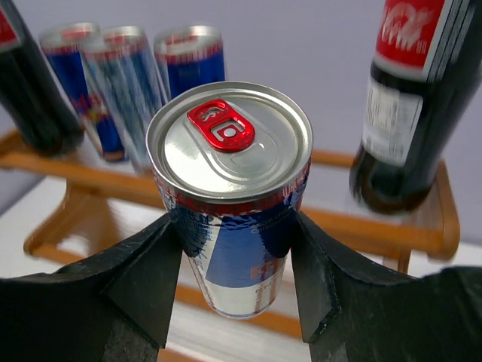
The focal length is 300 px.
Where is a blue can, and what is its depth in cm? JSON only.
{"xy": [61, 41], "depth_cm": 25.1}
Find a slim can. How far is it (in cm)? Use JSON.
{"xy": [117, 54], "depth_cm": 22.5}
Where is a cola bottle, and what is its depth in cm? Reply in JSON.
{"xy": [49, 127], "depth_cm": 33.3}
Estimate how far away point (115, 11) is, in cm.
46.4
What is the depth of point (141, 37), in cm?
23.2
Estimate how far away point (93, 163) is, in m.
0.33
